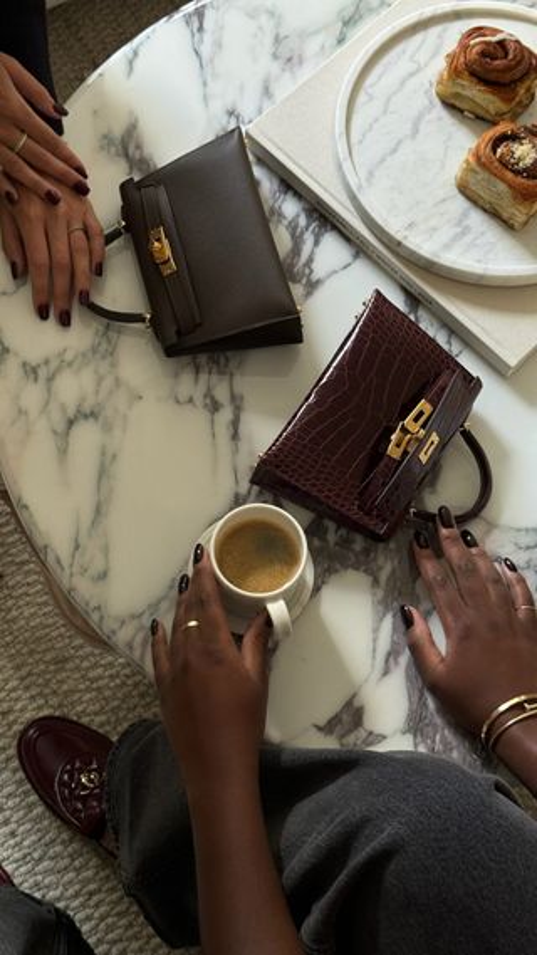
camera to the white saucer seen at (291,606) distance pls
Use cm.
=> ~112.1 centimeters
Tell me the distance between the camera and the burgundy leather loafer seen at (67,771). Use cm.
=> ~154.5 centimeters
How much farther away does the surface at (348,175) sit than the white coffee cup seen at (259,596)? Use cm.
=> ~16.4 centimeters
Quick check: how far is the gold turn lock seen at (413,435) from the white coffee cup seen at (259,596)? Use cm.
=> ~18.4 centimeters
